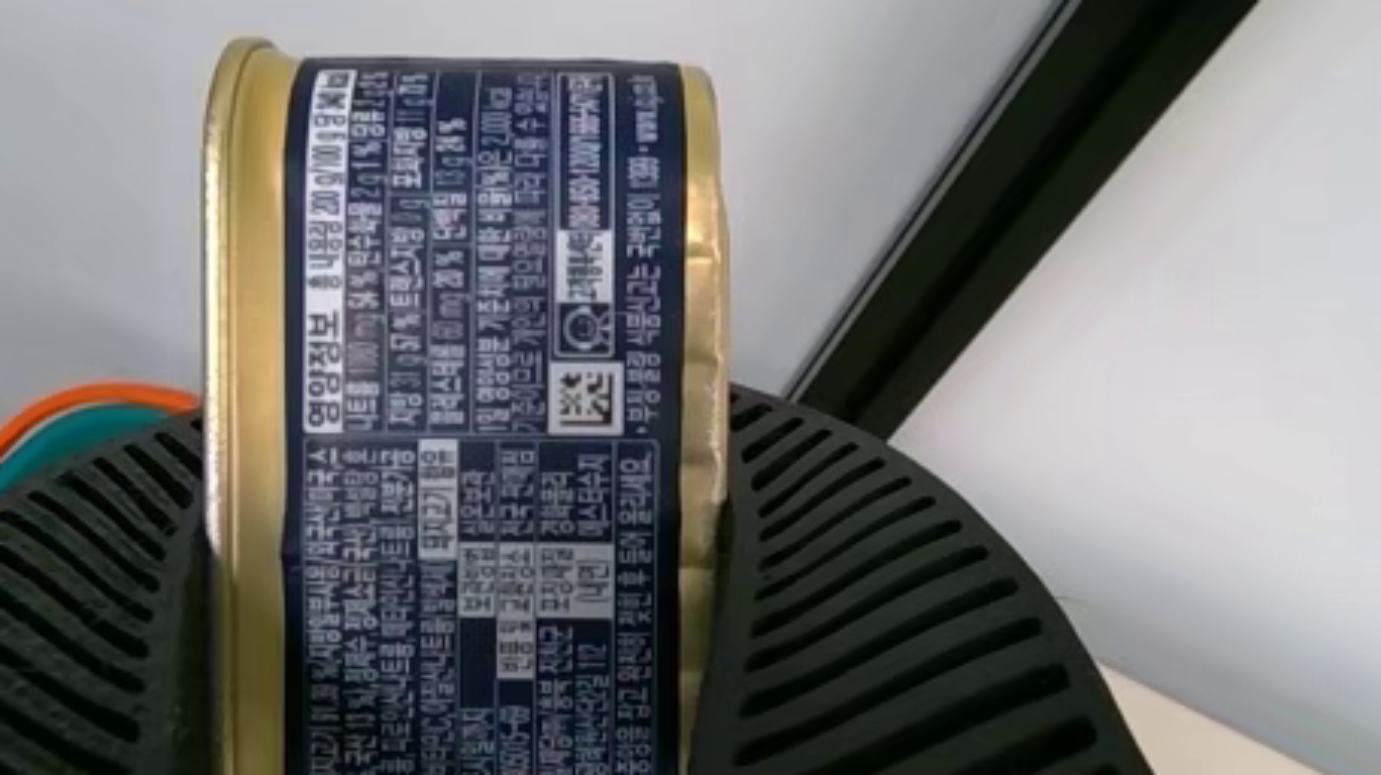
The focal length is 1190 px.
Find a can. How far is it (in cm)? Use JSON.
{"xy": [470, 280], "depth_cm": 10.6}
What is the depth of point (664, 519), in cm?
10.6
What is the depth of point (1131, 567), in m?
0.559
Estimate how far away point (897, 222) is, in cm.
47.5
